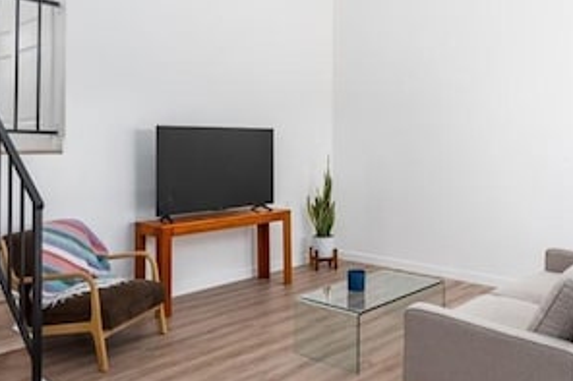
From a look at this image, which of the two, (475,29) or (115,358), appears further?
(475,29)

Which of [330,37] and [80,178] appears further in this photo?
[330,37]

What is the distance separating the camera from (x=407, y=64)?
5.40m

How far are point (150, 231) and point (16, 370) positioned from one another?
1712 mm

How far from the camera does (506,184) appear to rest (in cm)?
475

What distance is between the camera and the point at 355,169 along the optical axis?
5.94 metres

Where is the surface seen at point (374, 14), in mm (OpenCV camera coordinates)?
(926, -1839, 5641)

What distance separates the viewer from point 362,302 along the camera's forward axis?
11.5 ft

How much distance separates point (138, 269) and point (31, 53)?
6.43 ft

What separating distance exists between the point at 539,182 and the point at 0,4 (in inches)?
197

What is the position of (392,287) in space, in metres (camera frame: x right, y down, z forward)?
(0.75, 0.66, 3.93)

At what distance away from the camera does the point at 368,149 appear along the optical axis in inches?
229

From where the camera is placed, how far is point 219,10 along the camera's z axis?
16.6ft

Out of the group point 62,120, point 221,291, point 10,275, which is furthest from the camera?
point 221,291

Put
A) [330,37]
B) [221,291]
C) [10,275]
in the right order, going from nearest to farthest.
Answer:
[10,275] < [221,291] < [330,37]

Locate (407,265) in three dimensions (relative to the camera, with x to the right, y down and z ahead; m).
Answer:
(1.21, 0.73, 5.50)

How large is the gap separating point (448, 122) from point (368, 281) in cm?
187

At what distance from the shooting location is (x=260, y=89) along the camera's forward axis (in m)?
5.44

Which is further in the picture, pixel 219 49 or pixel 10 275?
pixel 219 49

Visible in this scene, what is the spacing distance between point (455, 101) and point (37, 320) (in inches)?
152

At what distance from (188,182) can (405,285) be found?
1.93 meters

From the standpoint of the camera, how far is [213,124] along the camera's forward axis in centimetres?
511

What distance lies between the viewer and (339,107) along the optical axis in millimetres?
6067
